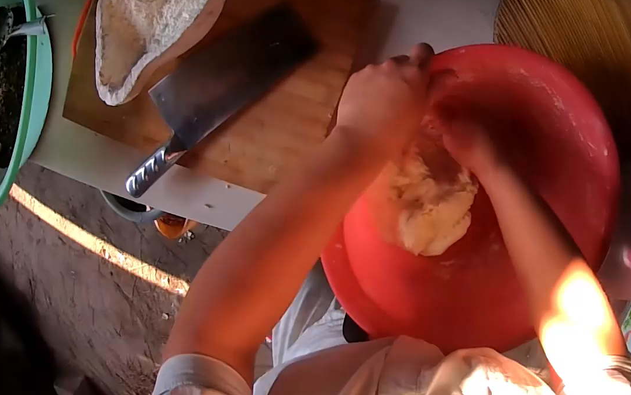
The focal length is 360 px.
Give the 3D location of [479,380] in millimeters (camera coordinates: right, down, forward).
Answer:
(116, 144, 228)

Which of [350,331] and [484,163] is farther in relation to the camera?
[350,331]

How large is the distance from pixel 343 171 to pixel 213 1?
0.212 m

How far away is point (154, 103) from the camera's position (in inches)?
16.36

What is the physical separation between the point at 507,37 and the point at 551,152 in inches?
6.70

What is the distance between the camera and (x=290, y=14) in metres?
0.397

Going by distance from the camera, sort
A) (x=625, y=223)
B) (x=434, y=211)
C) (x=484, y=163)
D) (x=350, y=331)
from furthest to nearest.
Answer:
(x=625, y=223)
(x=350, y=331)
(x=434, y=211)
(x=484, y=163)

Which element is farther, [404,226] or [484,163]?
[404,226]

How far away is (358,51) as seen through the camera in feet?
1.351

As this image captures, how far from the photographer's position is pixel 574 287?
24.4 centimetres

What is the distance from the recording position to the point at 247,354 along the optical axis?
0.249 m

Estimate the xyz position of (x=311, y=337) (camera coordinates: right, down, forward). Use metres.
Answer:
(-0.013, 0.196, 0.483)

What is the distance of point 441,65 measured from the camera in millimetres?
303

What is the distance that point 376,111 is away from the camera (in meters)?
0.285

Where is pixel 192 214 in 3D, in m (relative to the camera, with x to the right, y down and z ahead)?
(-0.172, 0.024, 0.478)

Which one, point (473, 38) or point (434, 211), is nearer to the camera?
point (434, 211)

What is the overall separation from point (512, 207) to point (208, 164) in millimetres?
358

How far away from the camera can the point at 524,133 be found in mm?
413

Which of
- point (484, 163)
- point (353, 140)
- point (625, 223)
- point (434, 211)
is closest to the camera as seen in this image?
point (353, 140)

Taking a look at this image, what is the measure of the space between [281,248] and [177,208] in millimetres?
267

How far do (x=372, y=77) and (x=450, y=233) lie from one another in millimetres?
205

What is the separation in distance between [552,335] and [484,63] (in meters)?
0.276

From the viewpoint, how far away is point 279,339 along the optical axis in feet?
1.865
